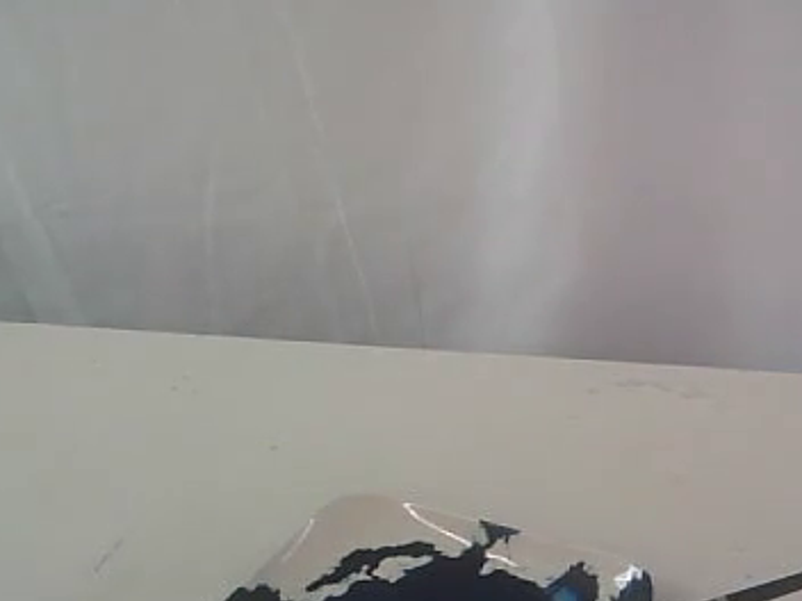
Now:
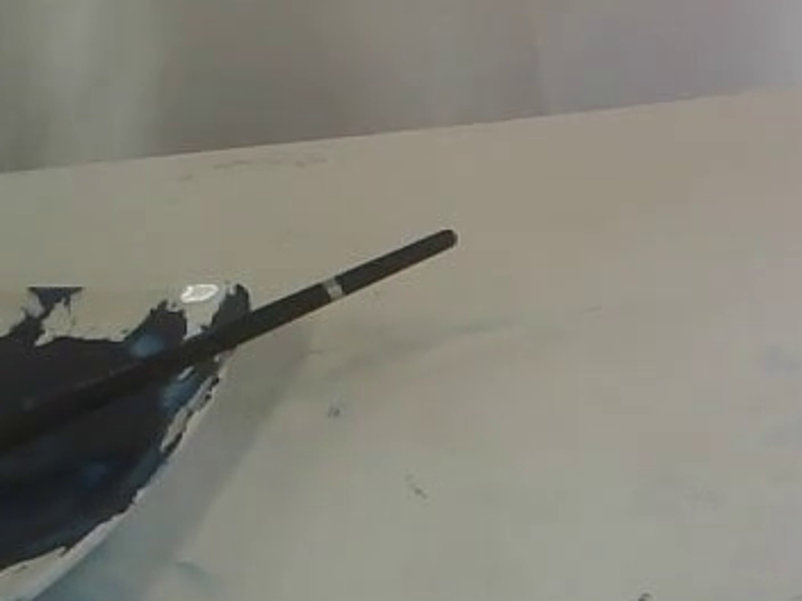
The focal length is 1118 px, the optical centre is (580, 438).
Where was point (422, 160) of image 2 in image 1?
[792, 415]
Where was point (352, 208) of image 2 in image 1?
[729, 463]
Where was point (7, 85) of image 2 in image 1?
[454, 265]
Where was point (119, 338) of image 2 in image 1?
[544, 584]
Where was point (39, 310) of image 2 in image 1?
[485, 541]
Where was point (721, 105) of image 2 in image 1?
out of view
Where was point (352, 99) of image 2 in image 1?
[734, 322]
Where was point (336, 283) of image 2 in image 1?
out of view
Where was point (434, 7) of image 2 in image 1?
out of view
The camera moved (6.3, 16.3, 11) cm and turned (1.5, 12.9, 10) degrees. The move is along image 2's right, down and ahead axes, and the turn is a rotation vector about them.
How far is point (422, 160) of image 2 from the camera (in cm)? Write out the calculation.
In image 1: (792, 415)
Lens distortion: small
With the camera's turn undone = (792, 415) rotated by (-1.5, -12.9, -10) degrees = (534, 430)
Shift in y = 430 - 160 = 270 px
Pixels from centre = 430 - 438 = -8 px
Depth = (focal length * move down - pixels from centre * move ahead) / shift = (1118 * 16.3 - (-8) * 11) / 270 = (18223.4 - (-88)) / 270 = 18311.4 / 270 = 67.8 cm
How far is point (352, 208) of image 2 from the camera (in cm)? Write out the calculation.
In image 1: (729, 463)
Lens distortion: small
With the camera's turn undone = (729, 463) rotated by (-1.5, -12.9, -10) degrees = (482, 488)
Shift in y = 488 - 208 = 280 px
Pixels from centre = 488 - 438 = 50 px
Depth = (focal length * move down - pixels from centre * move ahead) / shift = (1118 * 16.3 - 50 * 11) / 280 = (18223.4 - 550) / 280 = 17673.4 / 280 = 63.1 cm
